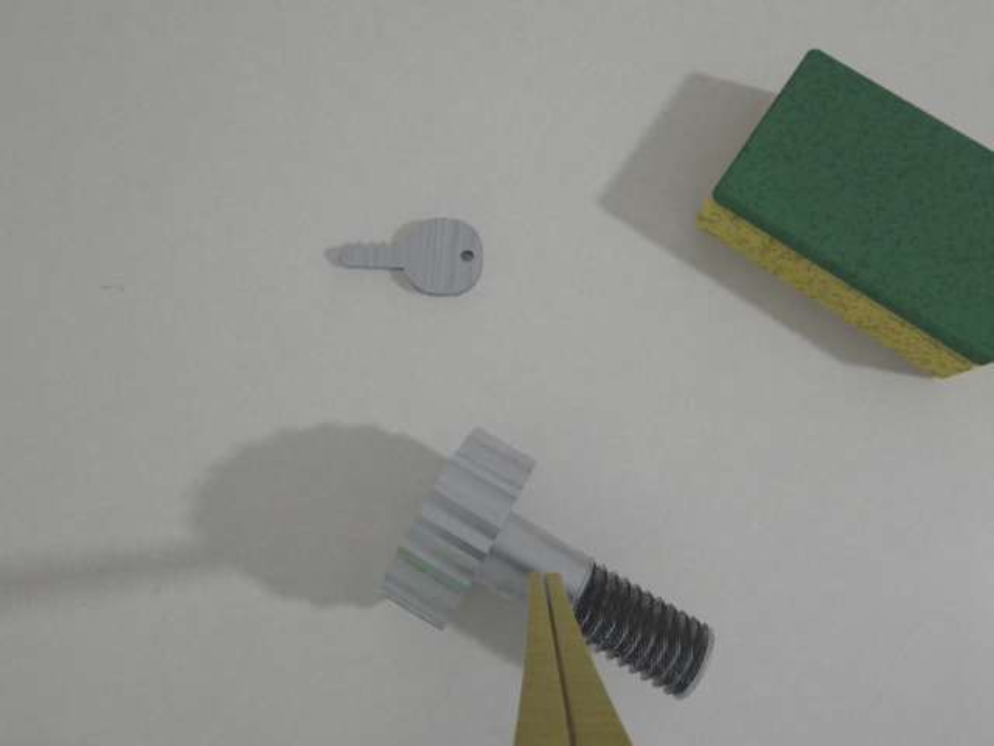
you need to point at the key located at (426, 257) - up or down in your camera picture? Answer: up
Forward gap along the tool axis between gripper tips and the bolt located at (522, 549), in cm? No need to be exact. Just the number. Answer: 2
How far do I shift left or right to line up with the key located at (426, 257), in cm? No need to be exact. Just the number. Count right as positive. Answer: -3
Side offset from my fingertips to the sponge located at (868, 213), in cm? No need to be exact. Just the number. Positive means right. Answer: 9
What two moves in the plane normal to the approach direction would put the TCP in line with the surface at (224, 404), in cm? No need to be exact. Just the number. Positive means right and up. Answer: (-9, 3)
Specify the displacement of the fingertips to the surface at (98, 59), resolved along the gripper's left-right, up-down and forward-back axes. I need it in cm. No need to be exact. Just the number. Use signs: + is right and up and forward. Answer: (-14, 14, 10)
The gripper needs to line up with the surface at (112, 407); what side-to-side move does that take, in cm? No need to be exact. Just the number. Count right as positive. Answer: -12
